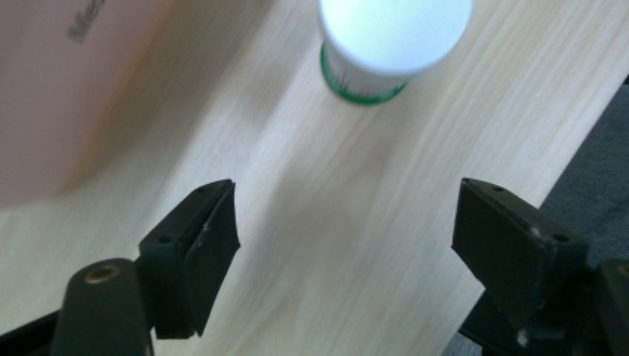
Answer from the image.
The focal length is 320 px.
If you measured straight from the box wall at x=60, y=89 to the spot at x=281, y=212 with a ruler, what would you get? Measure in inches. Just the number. 3.6
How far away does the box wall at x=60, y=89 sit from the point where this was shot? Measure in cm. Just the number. 10.9
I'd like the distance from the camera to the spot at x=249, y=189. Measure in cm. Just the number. 14.3
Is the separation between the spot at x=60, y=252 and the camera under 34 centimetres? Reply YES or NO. YES
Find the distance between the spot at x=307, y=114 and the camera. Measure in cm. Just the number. 14.1
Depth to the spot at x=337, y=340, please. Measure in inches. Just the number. 5.8
